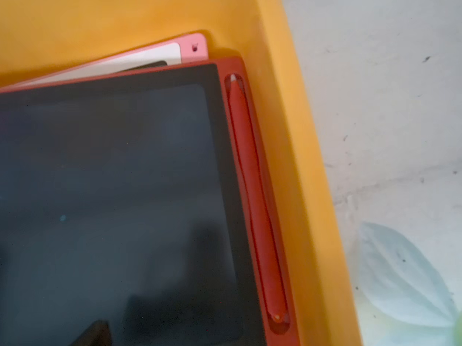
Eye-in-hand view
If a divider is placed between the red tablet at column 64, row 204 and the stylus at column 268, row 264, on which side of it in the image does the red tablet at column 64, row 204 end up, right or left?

Left.

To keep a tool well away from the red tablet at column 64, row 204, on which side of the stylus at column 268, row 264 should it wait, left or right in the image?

Right.

